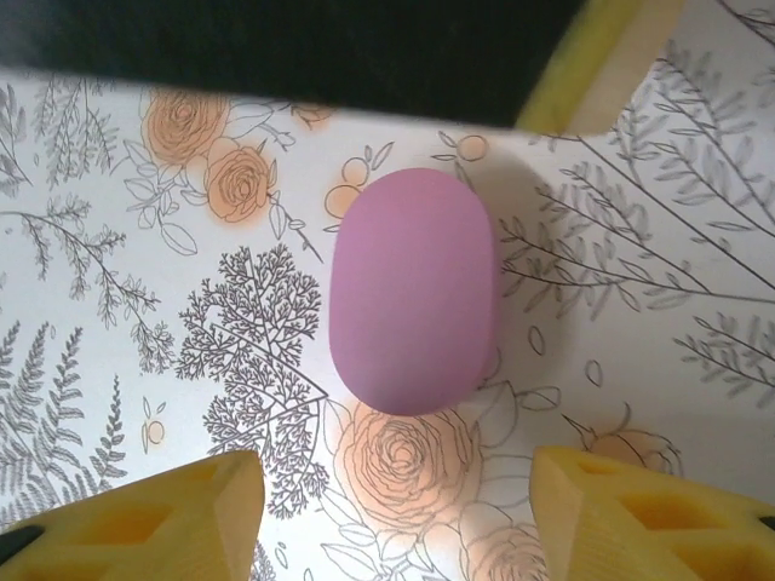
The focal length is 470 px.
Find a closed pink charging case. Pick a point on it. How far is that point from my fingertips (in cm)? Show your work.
Where the fingertips would meet: at (397, 470), depth ≈ 9.3 cm
Closed pink charging case: at (412, 304), depth ≈ 11.0 cm
Ahead = object depth - fingertip depth = 11.0 - 9.3 = 1.7 cm
Right of the fingertips ≈ 0.4 cm
Down from the fingertips ≈ -3.2 cm
Straight-line distance = √(ahead² + right² + down²) = √(1.7² + 0.4² + (-3.2)²) = 3.6 cm
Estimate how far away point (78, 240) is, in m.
0.190
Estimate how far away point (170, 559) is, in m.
0.058
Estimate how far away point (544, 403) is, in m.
0.119
